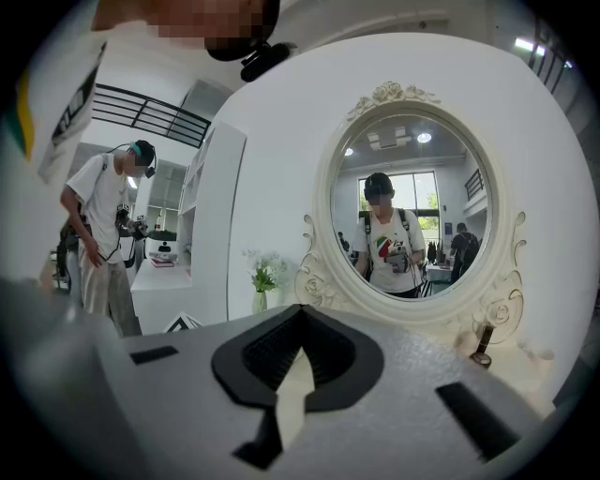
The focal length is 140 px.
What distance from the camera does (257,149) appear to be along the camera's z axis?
0.795 meters

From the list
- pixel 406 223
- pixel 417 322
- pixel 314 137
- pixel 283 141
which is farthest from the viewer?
pixel 283 141

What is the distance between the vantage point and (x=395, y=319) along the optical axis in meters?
0.277

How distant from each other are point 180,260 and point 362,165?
1647 mm

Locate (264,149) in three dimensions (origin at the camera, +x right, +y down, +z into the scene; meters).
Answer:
(-0.217, -0.512, 0.734)

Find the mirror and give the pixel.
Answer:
(413, 188)

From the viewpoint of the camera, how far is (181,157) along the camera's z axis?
2.056 meters

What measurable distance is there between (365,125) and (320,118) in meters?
0.212

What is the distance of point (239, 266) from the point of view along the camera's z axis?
785 millimetres

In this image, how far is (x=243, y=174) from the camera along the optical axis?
870 millimetres

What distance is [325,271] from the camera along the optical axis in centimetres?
41.6

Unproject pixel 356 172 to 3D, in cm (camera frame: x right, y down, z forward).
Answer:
(17.0, -20.1, 40.3)

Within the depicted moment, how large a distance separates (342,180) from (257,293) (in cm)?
48.9

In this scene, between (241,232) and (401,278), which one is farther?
(241,232)

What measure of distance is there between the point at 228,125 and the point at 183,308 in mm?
1295

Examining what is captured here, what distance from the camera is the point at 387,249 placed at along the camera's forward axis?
13.32 inches

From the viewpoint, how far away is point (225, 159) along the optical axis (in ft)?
2.783

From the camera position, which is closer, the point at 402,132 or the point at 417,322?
the point at 417,322
